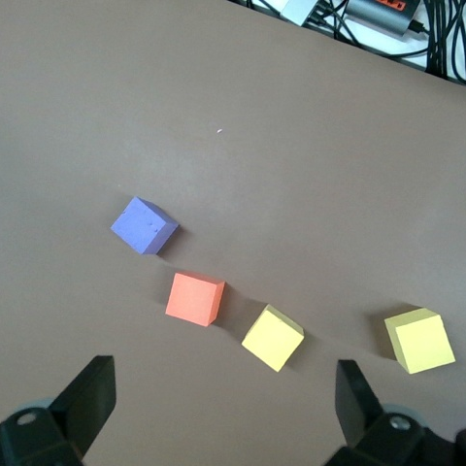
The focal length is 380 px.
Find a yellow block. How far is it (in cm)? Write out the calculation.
Pixel: (276, 335)
Edge pixels: (258, 357), (288, 318)
Apparent span = √((288 - 258)² + (357 - 318)²) = 49 px
Actual span ≈ 6.7 cm
Distance from the camera = focal length · actual span / apparent span = 380 · 6.7 / 49 = 52.0 cm
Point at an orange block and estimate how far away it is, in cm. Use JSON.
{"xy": [193, 303], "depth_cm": 51.8}
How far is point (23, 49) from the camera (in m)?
0.619
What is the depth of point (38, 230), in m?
0.609
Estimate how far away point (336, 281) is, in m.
0.555
